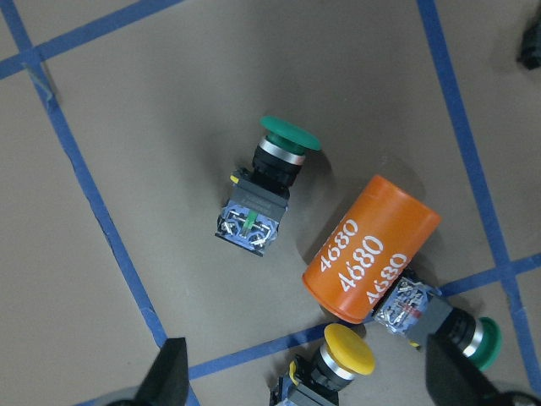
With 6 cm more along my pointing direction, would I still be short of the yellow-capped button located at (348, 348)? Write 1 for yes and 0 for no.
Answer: 1
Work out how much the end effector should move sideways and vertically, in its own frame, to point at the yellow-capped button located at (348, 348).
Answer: 3.5 cm right and 4.4 cm down
